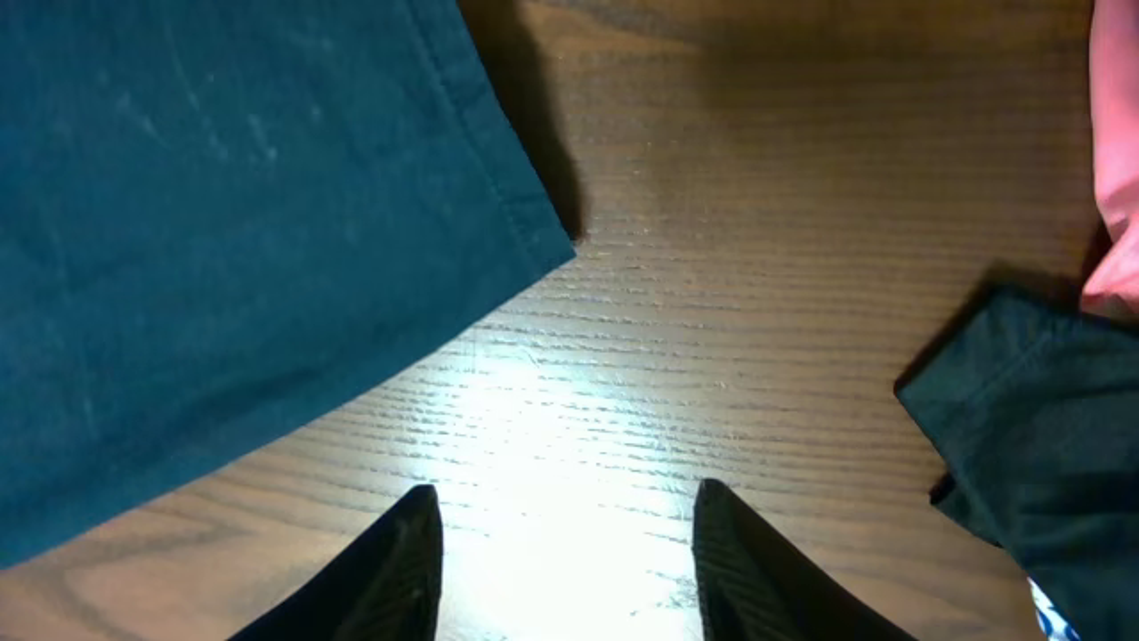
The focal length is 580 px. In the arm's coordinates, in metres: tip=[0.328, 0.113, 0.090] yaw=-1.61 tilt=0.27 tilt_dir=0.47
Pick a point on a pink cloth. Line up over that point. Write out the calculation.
Pink cloth: at (1113, 283)
Spot straight below the gripper: (607, 364)
Error right in the image: about 0.140 m
Error up in the image: about 0.032 m
Image right, in the arm's axes = (cos(yaw), sin(yaw)) = (cos(-1.61), sin(-1.61)) = (-0.039, -0.999)
Image up, in the arm's axes = (-sin(yaw), cos(yaw)) = (0.999, -0.039)
Move = error right * image right + error up * image up = 0.140 * (-0.039, -0.999) + 0.032 * (0.999, -0.039) = (0.027, -0.141) m
Goal = tip + move = (0.328, 0.113) + (0.027, -0.141) = (0.355, -0.028) m
Length of the move = sqrt(0.027^2 + (-0.141)^2) = 0.144 m
Lined up before moving (within 0.02 m)? 0.144 >= 0.02, so no
